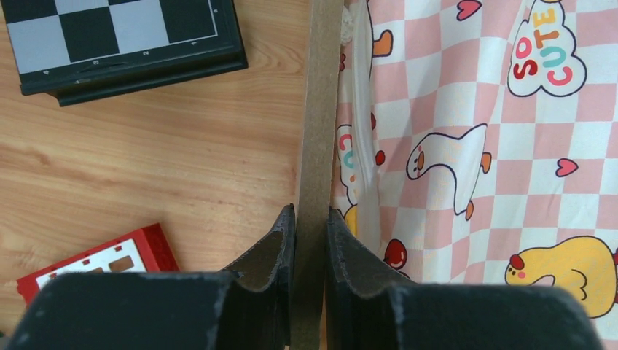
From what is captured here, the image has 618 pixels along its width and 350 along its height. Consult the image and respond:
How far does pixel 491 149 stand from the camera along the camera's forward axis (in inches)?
5.88

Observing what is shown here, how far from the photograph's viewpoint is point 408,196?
0.138m

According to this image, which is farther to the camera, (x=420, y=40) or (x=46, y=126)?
(x=46, y=126)

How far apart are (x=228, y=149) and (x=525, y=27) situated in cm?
21.7

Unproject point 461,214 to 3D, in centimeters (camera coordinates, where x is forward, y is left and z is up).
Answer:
(13.6, -6.4, -1.6)

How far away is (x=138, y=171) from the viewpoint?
263mm

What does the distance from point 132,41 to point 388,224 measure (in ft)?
0.731

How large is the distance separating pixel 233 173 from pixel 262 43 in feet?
0.380

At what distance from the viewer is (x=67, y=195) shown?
10.19 inches

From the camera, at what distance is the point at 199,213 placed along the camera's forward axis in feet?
0.876

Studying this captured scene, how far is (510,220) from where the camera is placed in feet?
0.496

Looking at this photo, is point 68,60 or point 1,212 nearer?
point 68,60

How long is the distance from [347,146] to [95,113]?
23.4 centimetres

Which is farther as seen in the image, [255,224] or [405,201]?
[255,224]

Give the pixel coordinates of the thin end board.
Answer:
(321,109)

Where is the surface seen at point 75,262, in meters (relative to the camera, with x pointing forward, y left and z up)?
(0.228, 0.175, -0.062)

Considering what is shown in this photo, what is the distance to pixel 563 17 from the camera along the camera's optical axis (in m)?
0.144

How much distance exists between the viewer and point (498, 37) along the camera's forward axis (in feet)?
0.438
